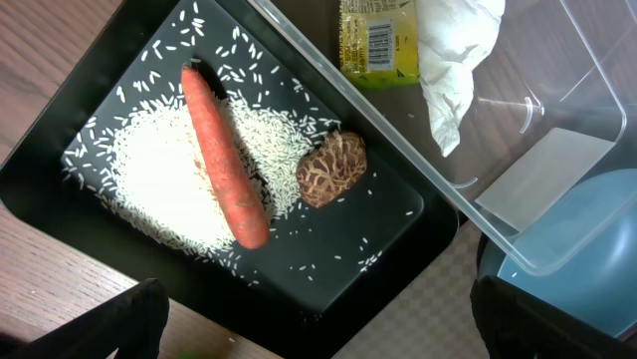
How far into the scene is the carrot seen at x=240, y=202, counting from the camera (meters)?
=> 0.228 metres
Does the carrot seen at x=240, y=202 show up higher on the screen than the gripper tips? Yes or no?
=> Yes
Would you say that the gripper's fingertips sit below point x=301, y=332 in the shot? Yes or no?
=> No
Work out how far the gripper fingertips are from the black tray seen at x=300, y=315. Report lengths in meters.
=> 0.234 metres
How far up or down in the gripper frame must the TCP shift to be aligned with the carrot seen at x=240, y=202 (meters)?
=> Down 0.043 metres
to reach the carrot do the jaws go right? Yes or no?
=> No
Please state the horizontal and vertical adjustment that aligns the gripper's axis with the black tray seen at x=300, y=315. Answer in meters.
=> Left 0.019 metres, down 0.180 metres
